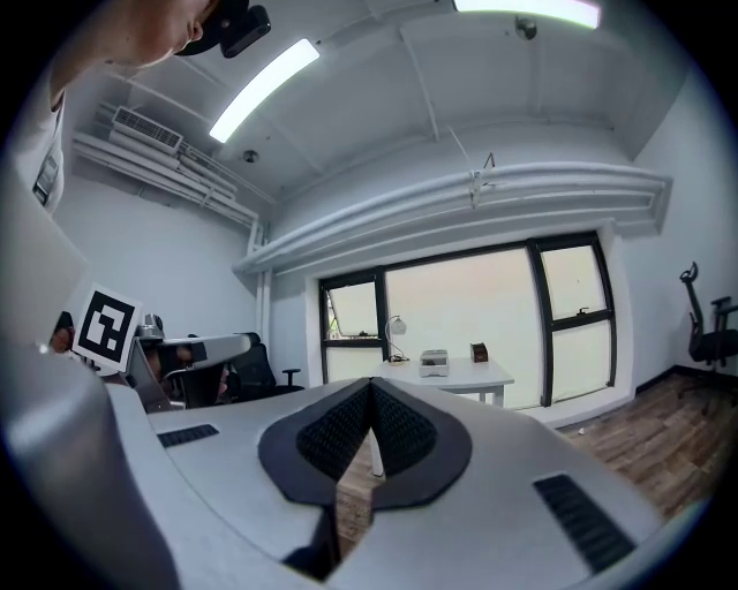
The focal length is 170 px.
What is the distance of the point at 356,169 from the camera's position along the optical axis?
6.318ft

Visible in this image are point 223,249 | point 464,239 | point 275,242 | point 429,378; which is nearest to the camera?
point 429,378

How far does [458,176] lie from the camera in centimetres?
99.6

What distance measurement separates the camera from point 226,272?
6.853 ft

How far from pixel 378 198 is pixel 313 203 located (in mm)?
1351

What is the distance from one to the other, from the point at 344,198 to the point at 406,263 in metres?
1.075

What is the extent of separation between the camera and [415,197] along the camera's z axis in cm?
115.8

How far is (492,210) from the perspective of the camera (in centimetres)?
132.4

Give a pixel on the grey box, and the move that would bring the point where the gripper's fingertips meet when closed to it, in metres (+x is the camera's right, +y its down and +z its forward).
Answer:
(434,362), offset (0.433, 0.416, 1.007)

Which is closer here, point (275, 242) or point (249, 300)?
point (275, 242)

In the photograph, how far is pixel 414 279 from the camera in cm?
191.9

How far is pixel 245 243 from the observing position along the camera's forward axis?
7.817 feet

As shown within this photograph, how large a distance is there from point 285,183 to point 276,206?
46.9 centimetres

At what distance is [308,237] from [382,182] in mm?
1008

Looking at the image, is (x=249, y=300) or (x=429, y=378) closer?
(x=429, y=378)

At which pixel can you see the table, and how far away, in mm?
(461, 372), 954 mm

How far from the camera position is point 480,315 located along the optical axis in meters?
1.579

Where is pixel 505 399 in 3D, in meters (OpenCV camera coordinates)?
(1.343, 1.058, 1.337)

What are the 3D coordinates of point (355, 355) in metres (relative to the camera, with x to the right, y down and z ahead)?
(-0.200, 0.760, 2.080)
